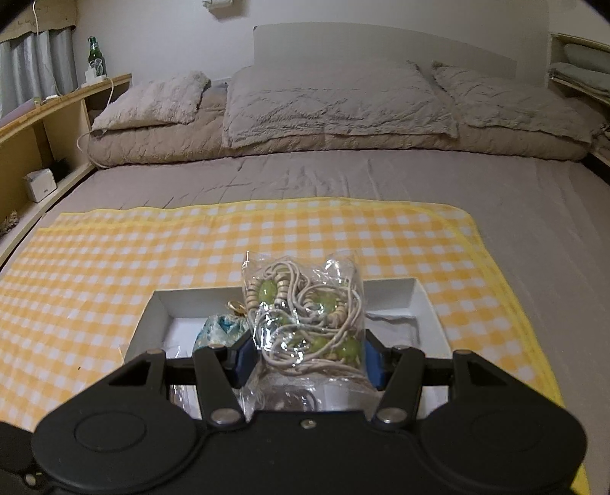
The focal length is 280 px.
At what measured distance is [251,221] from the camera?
1.608 ft

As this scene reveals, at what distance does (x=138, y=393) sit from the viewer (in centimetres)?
5.6

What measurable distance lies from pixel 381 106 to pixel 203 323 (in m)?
0.75

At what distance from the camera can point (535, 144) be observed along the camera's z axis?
71.1cm

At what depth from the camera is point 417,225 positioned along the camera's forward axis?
0.47 meters

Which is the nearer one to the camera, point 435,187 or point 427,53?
point 435,187

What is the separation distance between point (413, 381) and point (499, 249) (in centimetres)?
46.5

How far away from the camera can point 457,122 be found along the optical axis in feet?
2.38

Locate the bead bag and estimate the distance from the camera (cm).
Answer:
(305, 315), 13.5 cm

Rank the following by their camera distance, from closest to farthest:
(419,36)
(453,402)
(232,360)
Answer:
1. (453,402)
2. (232,360)
3. (419,36)

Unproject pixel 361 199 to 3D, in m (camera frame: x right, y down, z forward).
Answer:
(0.097, -0.129, 0.540)

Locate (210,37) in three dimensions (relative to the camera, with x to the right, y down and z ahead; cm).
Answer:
(-40.2, -89.5, 79.3)

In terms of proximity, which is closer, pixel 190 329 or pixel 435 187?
pixel 190 329

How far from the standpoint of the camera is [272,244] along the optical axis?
44.3cm

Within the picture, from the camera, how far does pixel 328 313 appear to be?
0.14 meters

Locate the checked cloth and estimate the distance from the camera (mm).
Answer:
[152,259], 430 mm

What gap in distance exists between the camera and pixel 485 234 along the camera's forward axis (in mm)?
452

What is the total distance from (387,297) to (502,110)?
2.889 feet

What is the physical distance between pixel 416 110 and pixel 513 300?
639mm
